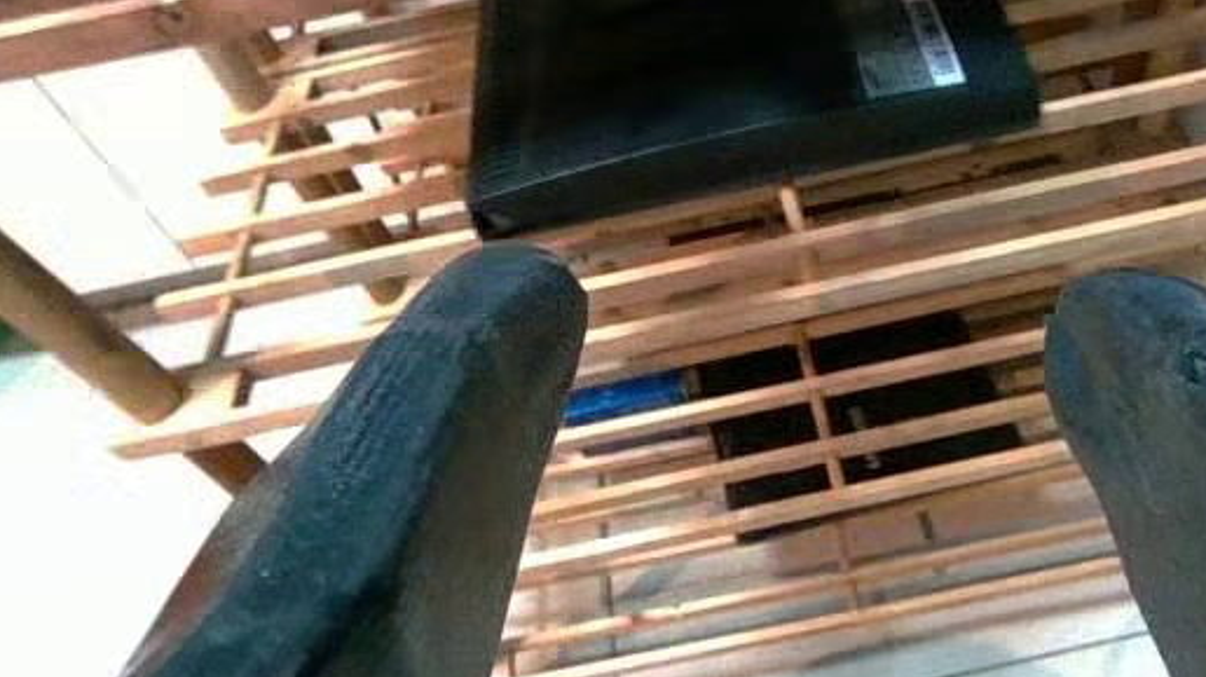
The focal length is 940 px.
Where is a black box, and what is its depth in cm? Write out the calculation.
Position in the image: (825, 38)
Opposite edges: (473, 111), (996, 2)
Span in pixels = sqrt((996 - 473)**2 + (111 - 2)**2) = 534 px
True span ~ 25.4 cm
Distance from the camera = focal length * true span / span in pixels = 940 * 25.4 / 534 = 44.7 cm
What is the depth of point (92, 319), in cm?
37.4
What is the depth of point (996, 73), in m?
0.411
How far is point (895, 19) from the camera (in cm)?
43.7
